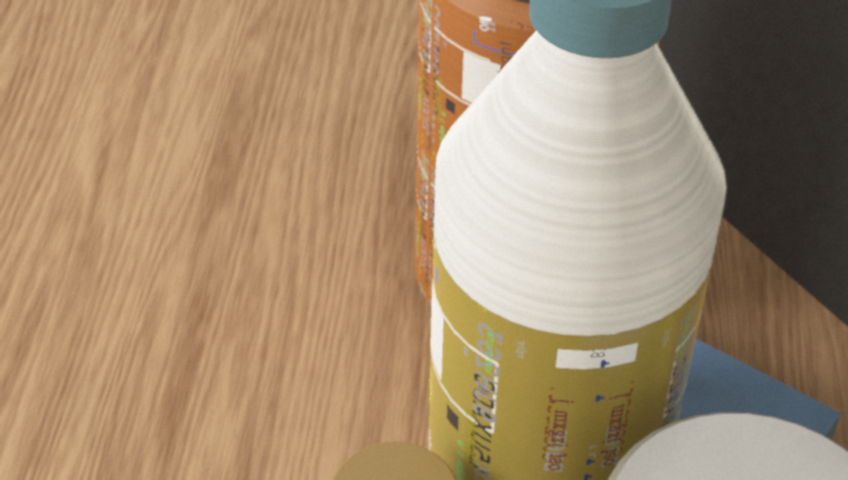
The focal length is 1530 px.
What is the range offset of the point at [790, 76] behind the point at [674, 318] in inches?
Approx. 4.9 in.
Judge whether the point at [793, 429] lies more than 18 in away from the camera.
No.
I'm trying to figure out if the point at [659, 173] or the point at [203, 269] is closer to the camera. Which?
The point at [659, 173].
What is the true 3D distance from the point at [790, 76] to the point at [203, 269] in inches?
Approx. 8.1 in.
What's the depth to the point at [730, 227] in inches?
Approx. 21.5 in.
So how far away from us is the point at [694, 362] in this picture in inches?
Approx. 18.8 in.
